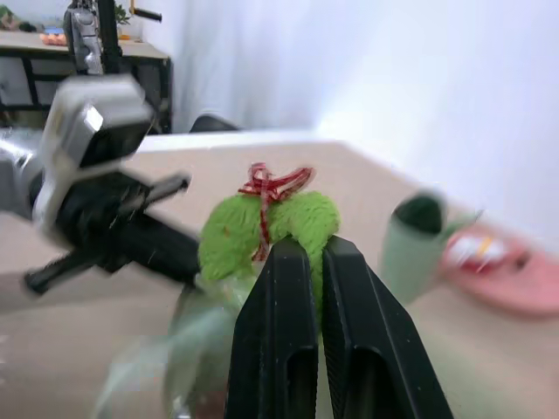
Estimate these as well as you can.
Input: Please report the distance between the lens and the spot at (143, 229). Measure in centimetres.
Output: 21.4 cm or so.
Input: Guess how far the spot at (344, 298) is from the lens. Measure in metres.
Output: That's 0.068 m.
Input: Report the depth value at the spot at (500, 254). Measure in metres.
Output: I'd estimate 0.495 m.
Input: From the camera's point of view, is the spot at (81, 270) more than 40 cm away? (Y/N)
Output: N
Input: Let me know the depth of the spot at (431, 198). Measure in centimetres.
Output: I'd say 37.2 cm.
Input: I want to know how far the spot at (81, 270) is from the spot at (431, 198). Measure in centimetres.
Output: About 33.4 cm, straight-line.
